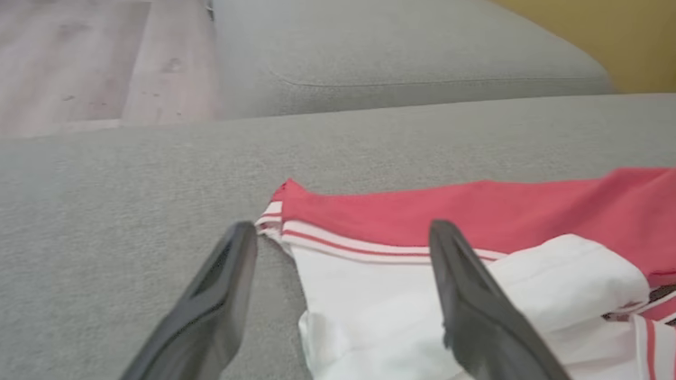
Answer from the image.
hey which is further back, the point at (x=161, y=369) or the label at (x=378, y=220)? I'd need a view that shows the label, and this one doesn't.
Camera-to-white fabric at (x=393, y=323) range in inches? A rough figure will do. Maybe 7 in.
